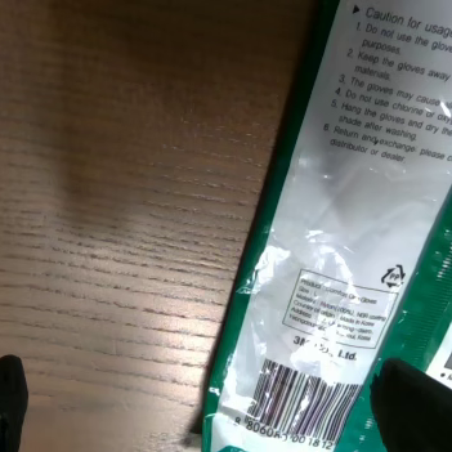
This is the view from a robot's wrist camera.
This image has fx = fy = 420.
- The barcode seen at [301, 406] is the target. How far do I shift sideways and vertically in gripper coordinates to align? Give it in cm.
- 3.9 cm right and 5.1 cm down
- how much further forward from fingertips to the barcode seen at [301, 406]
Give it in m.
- 0.038 m
